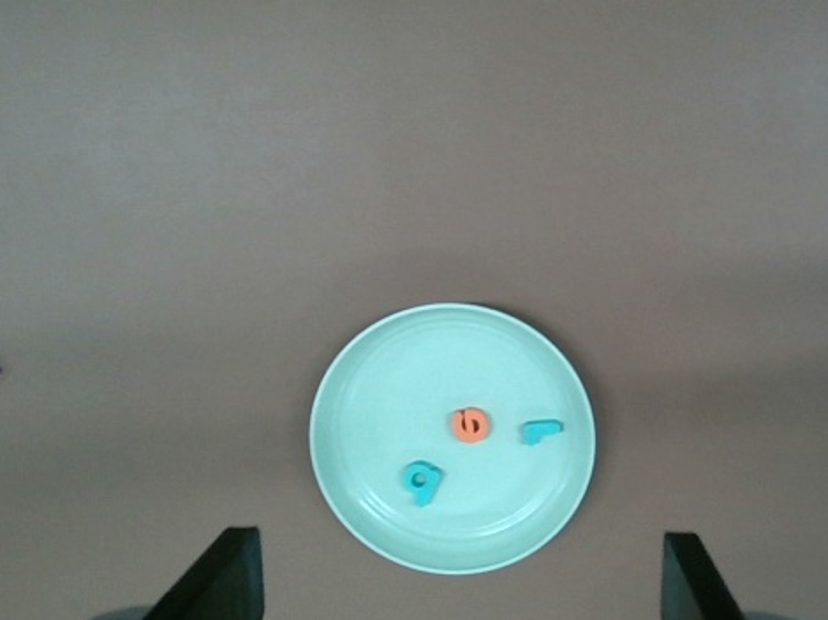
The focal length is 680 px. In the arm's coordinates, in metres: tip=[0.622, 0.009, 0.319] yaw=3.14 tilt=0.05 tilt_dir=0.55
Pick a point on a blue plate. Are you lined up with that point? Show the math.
Blue plate: at (448, 506)
Spot straight below the gripper: (511, 324)
Gap right in the picture ≈ -0.049 m
Gap up in the picture ≈ -0.140 m
Picture right, in the arm's axes = (cos(yaw), sin(yaw)) = (cos(3.14), sin(3.14)) = (-1.000, 0.002)
Picture up, in the arm's axes = (-sin(yaw), cos(yaw)) = (-0.002, -1.000)
Move = gap right · picture right + gap up · picture up = -0.049 · (-1.000, 0.002) + (-0.140) · (-0.002, -1.000) = (0.049, 0.140) m
New position = tip + move = (0.622, 0.009) + (0.049, 0.140) = (0.671, 0.149) m
Distance to move = √(0.049² + 0.140²) = 0.148 m
Lined up (within 0.02 m)? 0.148 ≥ 0.02, so no
